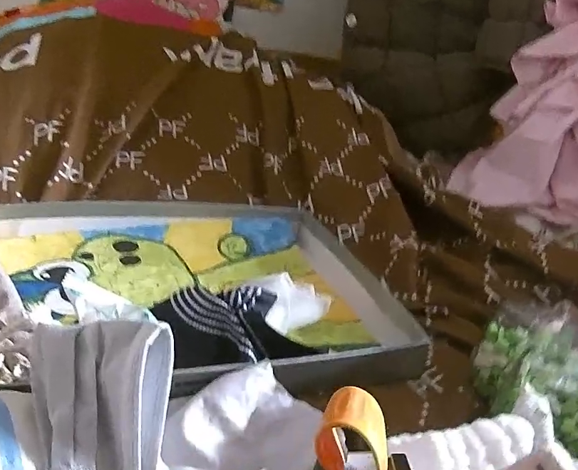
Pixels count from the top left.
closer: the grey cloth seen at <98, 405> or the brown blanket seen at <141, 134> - the grey cloth
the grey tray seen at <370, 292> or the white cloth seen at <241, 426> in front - the white cloth
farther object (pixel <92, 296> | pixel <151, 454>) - pixel <92, 296>
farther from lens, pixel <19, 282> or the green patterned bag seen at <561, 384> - pixel <19, 282>
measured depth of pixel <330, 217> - 61.8 centimetres
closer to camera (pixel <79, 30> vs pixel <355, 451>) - pixel <355, 451>
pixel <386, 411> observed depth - 35.1 centimetres
